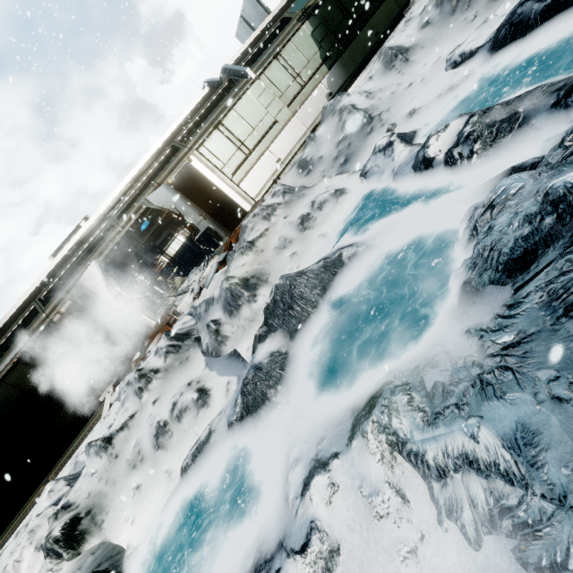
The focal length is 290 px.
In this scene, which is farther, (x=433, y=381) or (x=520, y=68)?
(x=520, y=68)

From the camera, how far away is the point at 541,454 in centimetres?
134

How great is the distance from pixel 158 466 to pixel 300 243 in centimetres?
475

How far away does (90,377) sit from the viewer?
912 centimetres

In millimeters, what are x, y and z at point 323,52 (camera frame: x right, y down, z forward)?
(1458, -9187, 11242)

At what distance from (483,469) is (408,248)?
105 inches

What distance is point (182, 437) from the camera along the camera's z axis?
471cm

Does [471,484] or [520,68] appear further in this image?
[520,68]

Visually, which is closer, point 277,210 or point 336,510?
point 336,510

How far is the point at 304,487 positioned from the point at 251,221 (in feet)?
20.4

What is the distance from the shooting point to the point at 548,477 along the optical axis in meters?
1.28

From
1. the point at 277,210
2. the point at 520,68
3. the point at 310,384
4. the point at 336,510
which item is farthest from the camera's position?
the point at 277,210

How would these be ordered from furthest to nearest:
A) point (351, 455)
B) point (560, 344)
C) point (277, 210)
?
point (277, 210)
point (351, 455)
point (560, 344)

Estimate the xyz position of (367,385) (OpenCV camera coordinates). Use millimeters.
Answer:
(777, 948, 2746)

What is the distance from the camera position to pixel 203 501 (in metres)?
3.84

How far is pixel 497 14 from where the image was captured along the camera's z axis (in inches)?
220

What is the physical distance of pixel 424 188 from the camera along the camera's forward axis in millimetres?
4211

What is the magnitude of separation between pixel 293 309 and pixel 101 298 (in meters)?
7.33

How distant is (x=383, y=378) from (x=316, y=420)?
861 mm

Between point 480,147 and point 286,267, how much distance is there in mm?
3645

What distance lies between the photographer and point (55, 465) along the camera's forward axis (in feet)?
28.2

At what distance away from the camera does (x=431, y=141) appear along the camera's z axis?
4.02m

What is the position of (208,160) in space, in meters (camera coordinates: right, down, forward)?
(-2.76, -4.44, 10.11)
